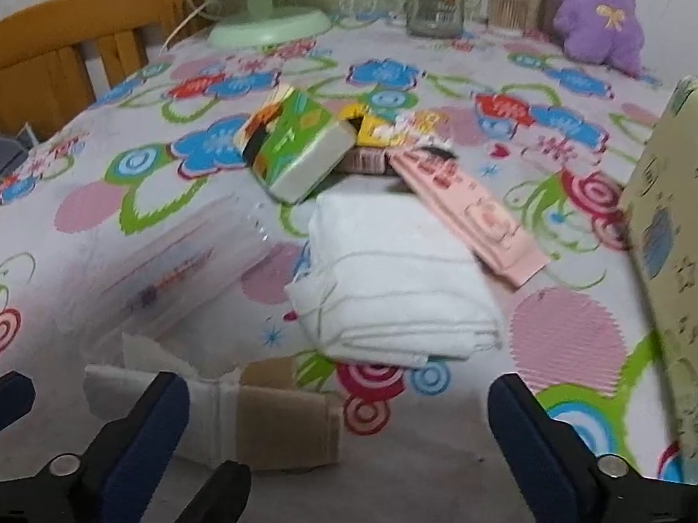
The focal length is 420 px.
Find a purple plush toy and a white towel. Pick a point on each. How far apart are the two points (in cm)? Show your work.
Purple plush toy: at (600, 29), depth ≈ 38.9 cm
White towel: at (392, 291), depth ≈ 14.7 cm
Gap across the image ≈ 43.4 cm
Depth gap = 38.9 - 14.7 = 24.2 cm
Straight-line distance = sqrt(gap across the image^2 + depth gap^2) = sqrt(43.4^2 + 24.2^2) = 49.7 cm
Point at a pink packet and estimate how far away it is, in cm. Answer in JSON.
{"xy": [475, 217], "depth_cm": 18.1}
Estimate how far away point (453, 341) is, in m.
0.144
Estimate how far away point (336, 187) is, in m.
0.238
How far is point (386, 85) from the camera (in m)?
0.346
